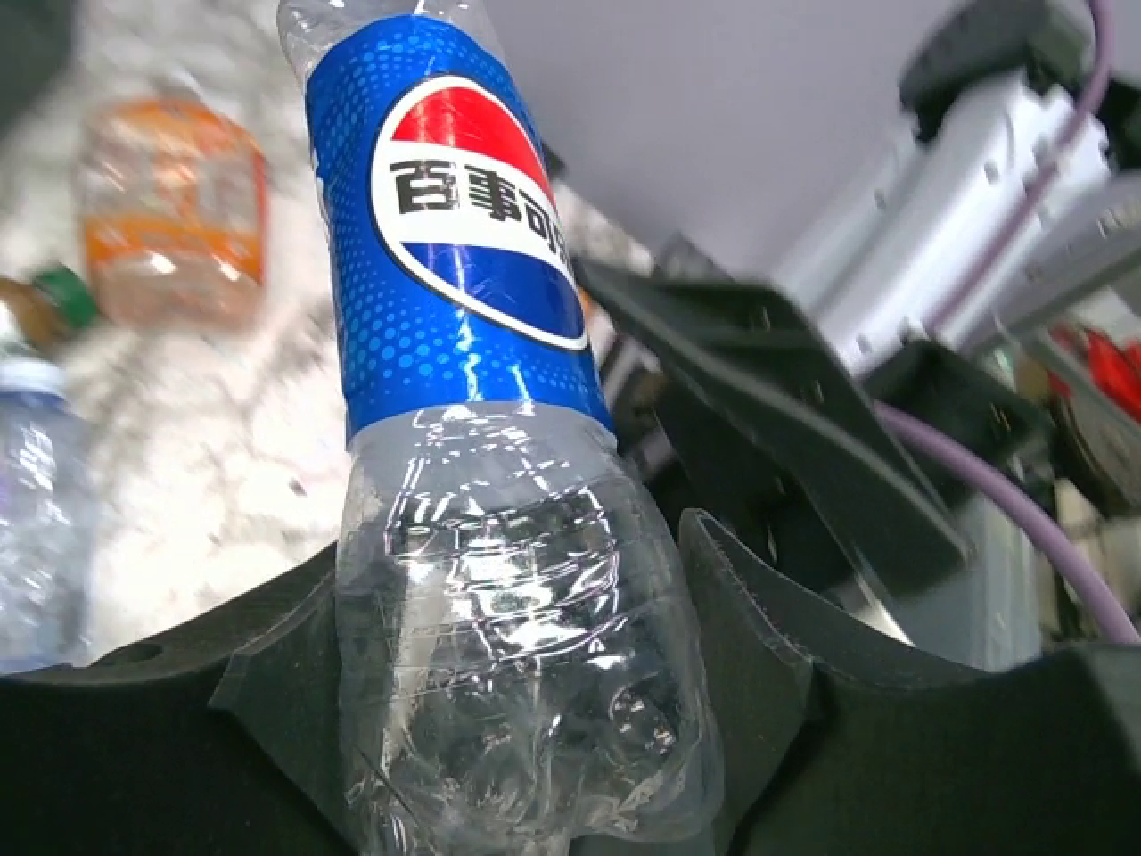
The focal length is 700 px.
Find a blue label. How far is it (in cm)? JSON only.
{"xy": [457, 304], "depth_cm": 10.4}
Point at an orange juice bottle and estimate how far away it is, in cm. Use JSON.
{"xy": [172, 173], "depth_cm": 44.7}
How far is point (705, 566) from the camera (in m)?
0.112
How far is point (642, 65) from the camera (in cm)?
66.3
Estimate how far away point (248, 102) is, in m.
0.588
